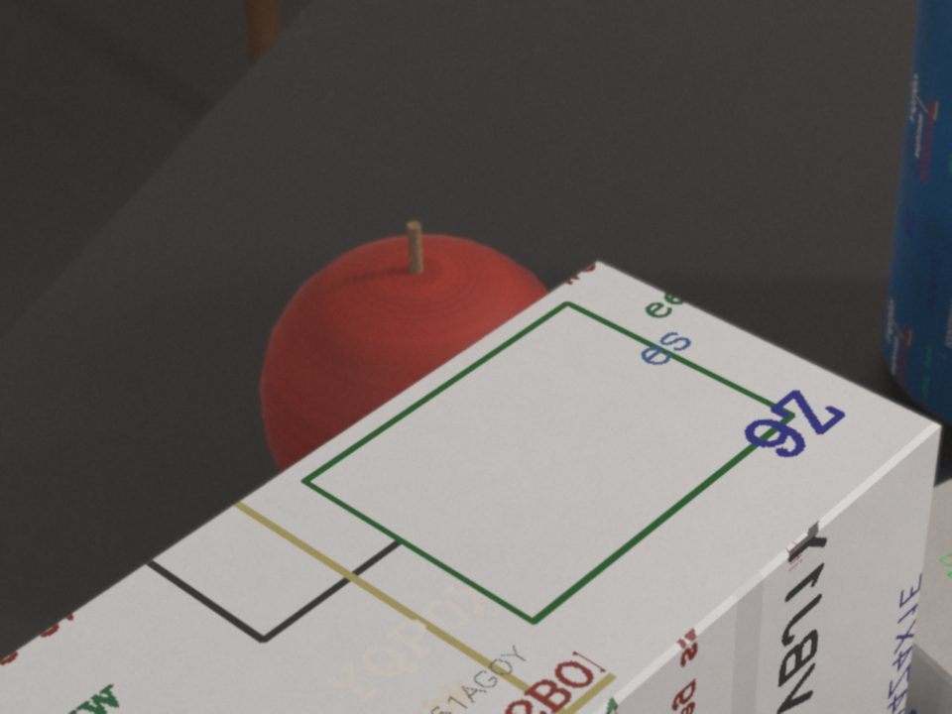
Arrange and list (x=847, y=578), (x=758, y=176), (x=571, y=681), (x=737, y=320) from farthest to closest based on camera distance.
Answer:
(x=758, y=176), (x=737, y=320), (x=847, y=578), (x=571, y=681)

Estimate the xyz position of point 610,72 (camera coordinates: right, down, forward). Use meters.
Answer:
(0.036, -0.076, 0.575)

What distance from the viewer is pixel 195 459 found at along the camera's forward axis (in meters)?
0.45

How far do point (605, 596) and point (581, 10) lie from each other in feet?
1.17

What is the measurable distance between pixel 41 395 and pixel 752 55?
0.728 feet

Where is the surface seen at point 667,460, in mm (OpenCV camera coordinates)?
(26, 14, 294)

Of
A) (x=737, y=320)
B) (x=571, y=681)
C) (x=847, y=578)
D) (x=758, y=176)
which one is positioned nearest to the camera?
(x=571, y=681)

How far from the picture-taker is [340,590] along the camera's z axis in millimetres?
275

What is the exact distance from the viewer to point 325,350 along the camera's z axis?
39.5 centimetres

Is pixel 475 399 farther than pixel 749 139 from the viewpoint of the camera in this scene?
No

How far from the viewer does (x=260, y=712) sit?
0.26 meters

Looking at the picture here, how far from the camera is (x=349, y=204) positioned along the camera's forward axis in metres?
0.53

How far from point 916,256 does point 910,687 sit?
114 millimetres

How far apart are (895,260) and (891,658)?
0.480 ft

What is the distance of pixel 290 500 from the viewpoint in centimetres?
28.9

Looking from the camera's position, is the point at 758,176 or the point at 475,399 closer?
the point at 475,399

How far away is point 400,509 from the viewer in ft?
0.94

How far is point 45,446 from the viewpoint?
456mm

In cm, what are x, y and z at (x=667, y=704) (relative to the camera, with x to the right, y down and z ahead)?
(2.4, 4.4, 26.9)

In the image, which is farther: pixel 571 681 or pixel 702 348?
pixel 702 348

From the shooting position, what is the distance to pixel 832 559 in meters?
0.29

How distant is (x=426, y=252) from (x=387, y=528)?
13.0 cm

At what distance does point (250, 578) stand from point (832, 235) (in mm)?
266
